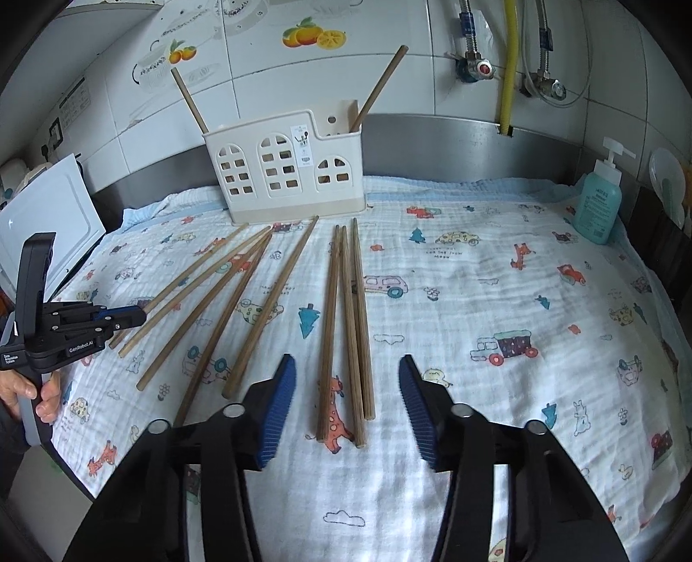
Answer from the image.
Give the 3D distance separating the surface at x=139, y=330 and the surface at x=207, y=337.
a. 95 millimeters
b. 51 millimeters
a. 95 millimeters

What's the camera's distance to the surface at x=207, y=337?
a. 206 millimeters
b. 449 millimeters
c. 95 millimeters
a. 206 millimeters

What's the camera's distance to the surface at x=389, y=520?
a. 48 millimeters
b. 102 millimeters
b. 102 millimeters

